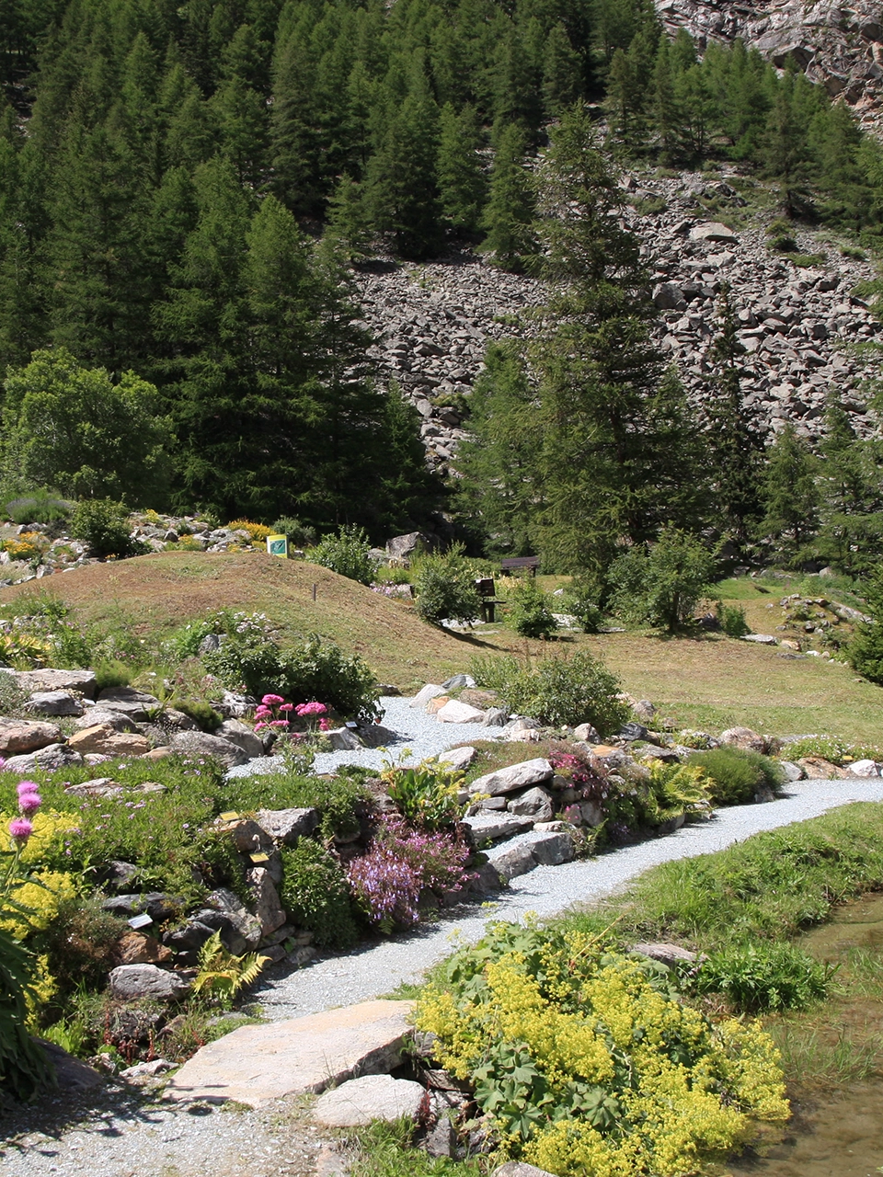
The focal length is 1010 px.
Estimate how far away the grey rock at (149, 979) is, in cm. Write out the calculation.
Endpoints: (108, 984), (189, 985)
Real span ≈ 39.2 cm
Span in pixels = √((189 - 108)² + (985 - 984)²) = 81 px
Distance = focal length · real span / span in pixels = 1010 · 39.2 / 81 = 488.8 cm
